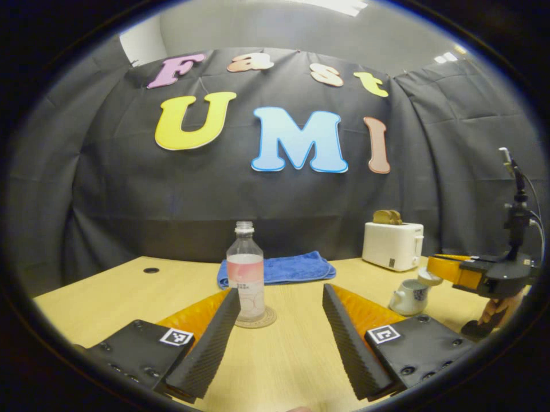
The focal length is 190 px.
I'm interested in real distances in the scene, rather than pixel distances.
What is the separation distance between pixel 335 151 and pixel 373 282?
1.829ft

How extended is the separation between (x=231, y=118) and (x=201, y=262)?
64.3cm

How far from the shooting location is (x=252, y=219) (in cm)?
64.0

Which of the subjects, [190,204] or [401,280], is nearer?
[401,280]

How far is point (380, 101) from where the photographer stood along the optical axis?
0.76 meters

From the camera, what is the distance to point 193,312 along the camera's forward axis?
0.304 ft

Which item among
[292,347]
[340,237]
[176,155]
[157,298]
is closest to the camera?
[292,347]

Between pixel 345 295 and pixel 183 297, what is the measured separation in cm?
40.5

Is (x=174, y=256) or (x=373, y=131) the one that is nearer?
(x=174, y=256)

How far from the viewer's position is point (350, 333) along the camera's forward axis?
6.7 cm

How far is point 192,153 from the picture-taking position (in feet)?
1.97

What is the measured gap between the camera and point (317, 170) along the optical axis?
0.67m

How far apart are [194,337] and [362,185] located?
0.79 m

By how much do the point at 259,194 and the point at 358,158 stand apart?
0.46 meters

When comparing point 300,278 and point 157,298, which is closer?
point 157,298

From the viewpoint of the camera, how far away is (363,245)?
28.20 inches

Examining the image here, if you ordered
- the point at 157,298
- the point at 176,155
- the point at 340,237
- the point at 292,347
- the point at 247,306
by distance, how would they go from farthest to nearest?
1. the point at 340,237
2. the point at 176,155
3. the point at 157,298
4. the point at 247,306
5. the point at 292,347

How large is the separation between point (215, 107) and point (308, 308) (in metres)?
0.82

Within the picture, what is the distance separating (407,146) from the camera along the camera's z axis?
29.57 inches

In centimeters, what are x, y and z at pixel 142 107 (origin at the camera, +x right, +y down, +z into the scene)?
(-60.8, -51.9, 55.0)

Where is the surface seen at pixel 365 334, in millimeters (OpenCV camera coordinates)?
(46, 74, 62)

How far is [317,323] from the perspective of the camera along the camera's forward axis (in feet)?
0.89

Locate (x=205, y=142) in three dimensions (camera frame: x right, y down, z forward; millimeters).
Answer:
(-256, -265, 603)
